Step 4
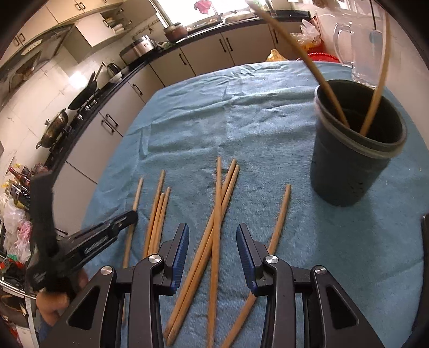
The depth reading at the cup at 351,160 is 80 mm.
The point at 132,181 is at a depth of 274 mm.
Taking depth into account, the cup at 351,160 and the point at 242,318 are 159 mm apart.
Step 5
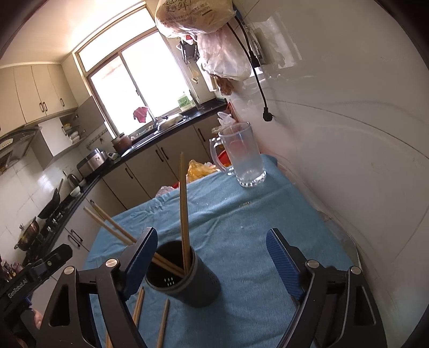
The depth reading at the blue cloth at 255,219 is 326 mm.
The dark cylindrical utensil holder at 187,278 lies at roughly 171 mm from the camera.
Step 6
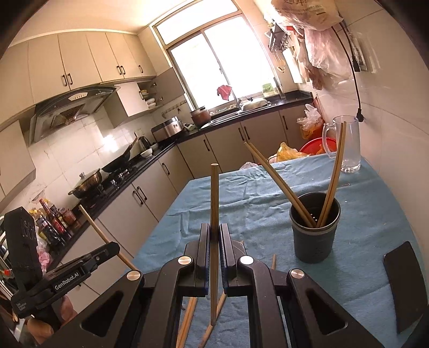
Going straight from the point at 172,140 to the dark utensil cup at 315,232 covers 1719 mm.
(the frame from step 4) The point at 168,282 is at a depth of 64 mm.
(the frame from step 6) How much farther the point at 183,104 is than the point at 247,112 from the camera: 590 mm.
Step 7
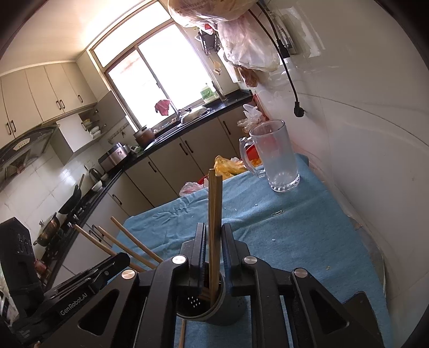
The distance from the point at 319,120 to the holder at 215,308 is 513 mm.
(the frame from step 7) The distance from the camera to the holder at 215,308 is 143 mm.
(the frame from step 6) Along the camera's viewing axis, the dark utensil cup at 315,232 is 182 mm out.
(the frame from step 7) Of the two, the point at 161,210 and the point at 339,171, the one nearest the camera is the point at 339,171.
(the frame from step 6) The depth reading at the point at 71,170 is 1091 mm.
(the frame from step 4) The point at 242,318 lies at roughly 113 mm from the camera.
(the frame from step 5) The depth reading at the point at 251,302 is 194 mm.
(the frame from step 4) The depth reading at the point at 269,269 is 69 mm.
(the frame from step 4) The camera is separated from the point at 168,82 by 1344 mm.
